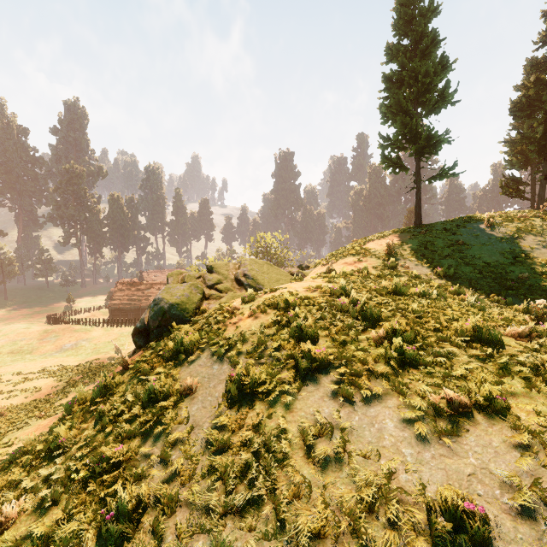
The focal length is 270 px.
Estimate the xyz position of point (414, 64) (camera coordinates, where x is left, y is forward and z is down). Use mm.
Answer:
(-8562, 16656, -12726)

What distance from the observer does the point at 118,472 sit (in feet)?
13.8

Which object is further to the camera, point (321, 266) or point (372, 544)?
point (321, 266)

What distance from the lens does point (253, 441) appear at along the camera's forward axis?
3.88m

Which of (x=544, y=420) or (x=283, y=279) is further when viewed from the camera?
(x=283, y=279)

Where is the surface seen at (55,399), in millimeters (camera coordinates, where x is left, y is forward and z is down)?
(14291, 17969, 8282)

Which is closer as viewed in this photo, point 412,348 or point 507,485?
point 507,485

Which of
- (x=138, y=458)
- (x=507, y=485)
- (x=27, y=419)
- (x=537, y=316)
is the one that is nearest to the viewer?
(x=507, y=485)

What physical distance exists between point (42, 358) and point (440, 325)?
1644 inches

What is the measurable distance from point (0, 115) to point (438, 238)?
117 m

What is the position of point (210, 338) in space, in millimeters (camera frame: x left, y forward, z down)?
(1565, 6812, 1607)

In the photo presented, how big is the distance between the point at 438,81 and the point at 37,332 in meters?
53.3

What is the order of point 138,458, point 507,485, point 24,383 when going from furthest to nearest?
point 24,383
point 138,458
point 507,485

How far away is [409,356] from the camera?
15.5 feet

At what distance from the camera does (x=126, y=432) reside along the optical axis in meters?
4.86

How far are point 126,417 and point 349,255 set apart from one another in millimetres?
13008

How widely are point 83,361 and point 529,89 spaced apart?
158 ft

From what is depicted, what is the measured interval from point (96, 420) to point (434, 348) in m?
6.94

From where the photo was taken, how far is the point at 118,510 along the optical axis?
143 inches

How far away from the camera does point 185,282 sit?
11.1m

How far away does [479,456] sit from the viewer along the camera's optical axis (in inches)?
125

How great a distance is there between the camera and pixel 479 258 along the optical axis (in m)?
13.0

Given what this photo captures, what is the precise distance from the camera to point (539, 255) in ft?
41.3
